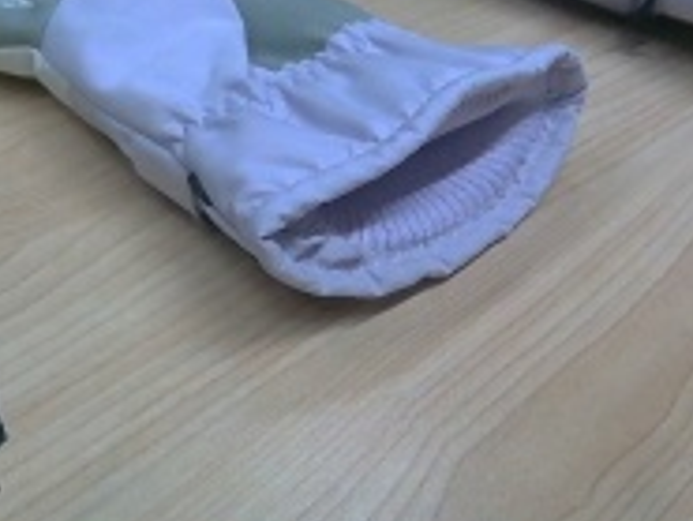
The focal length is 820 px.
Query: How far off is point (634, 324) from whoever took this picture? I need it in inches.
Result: 7.6 inches
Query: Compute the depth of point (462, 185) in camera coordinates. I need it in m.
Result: 0.214 metres
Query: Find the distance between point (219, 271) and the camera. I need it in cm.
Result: 20.4 centimetres
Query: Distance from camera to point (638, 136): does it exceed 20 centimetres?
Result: Yes
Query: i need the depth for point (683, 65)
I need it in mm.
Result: 305 millimetres
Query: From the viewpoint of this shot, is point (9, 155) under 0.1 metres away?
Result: No
